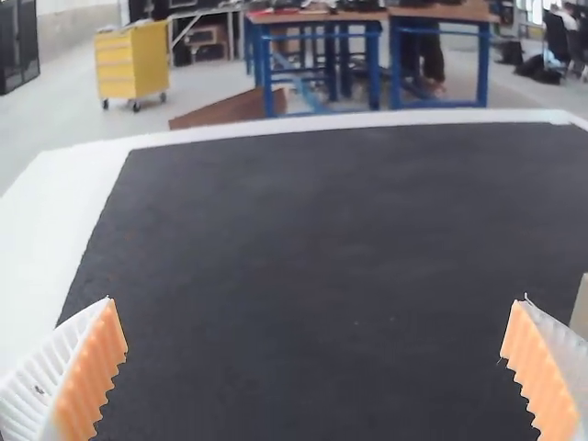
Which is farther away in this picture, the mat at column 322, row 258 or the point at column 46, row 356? the mat at column 322, row 258
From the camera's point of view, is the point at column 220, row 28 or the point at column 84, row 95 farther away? the point at column 220, row 28
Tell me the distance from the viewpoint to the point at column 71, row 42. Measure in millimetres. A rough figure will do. approx. 5850 mm
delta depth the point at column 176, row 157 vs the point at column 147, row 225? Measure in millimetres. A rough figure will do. approx. 232 mm
